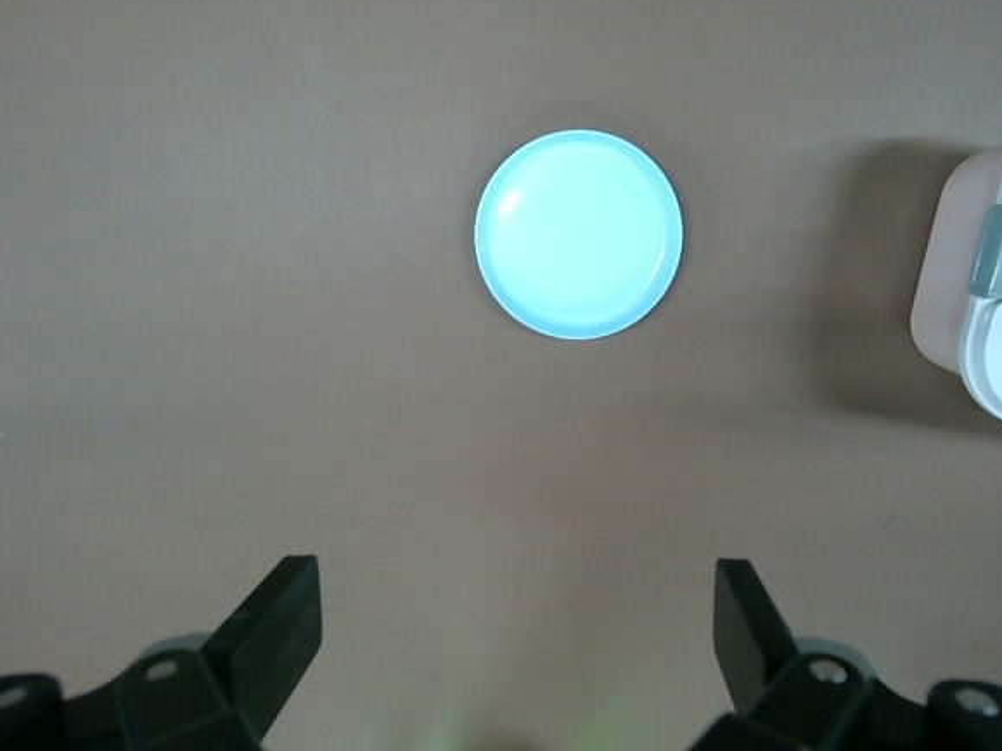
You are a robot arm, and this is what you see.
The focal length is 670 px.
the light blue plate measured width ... 186 millimeters
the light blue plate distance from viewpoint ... 611 millimeters
